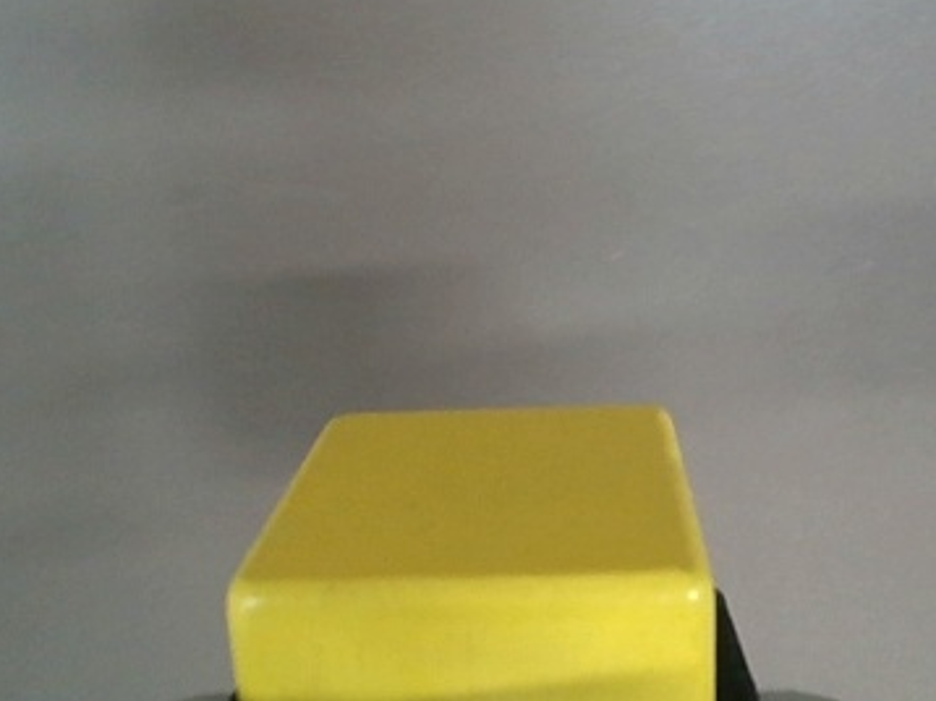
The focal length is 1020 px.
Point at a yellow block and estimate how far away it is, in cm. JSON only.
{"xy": [474, 592], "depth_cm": 10.3}
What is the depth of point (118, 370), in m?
0.262
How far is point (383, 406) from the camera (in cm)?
26.8
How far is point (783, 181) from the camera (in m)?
0.254
